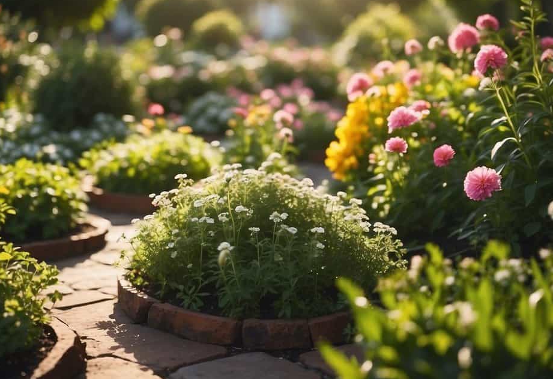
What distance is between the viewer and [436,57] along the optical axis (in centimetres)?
608

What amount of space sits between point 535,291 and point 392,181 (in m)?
2.33

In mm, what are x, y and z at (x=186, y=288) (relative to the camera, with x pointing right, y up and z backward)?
(-486, -535, -4057)

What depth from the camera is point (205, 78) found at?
44.6 ft

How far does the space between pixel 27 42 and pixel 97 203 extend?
18.6 ft

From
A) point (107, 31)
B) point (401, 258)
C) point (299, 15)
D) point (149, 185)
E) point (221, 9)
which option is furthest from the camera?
point (107, 31)

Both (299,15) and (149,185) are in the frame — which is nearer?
(149,185)

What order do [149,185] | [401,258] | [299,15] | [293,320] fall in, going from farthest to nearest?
[299,15]
[149,185]
[401,258]
[293,320]

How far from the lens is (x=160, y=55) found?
1556cm

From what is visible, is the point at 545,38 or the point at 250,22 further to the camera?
the point at 250,22

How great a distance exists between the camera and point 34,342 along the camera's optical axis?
3.35 m

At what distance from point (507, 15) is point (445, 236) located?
16.6 m

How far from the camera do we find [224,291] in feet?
13.2

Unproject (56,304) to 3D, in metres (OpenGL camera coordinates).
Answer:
(-1.30, -0.68, -4.43)

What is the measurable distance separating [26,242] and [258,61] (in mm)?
10507

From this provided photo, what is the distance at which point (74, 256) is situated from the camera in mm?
5516

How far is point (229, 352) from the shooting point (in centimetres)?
374

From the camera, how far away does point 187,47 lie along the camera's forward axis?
61.0 feet

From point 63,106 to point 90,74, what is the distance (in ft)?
1.87

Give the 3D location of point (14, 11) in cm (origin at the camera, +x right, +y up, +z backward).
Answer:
(-576, 390, -1637)

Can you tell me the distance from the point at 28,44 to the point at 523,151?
9.49m

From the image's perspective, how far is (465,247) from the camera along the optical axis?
15.7 feet

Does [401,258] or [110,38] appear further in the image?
[110,38]
